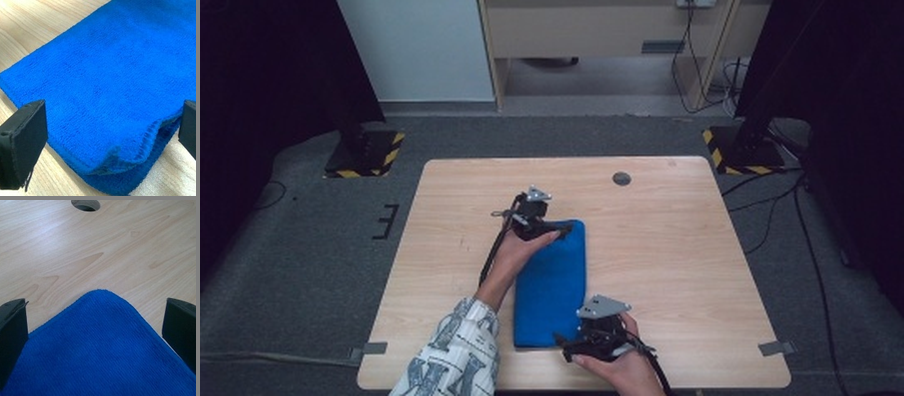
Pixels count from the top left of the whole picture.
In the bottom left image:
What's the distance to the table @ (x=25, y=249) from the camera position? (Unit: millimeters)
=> about 204 mm
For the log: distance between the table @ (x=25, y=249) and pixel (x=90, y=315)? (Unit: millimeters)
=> about 116 mm
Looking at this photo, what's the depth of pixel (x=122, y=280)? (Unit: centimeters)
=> about 21.3 cm
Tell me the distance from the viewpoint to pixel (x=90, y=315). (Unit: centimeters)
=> about 16.5 cm
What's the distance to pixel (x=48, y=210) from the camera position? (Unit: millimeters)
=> about 260 mm
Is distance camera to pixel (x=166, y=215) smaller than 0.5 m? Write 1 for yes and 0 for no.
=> 1
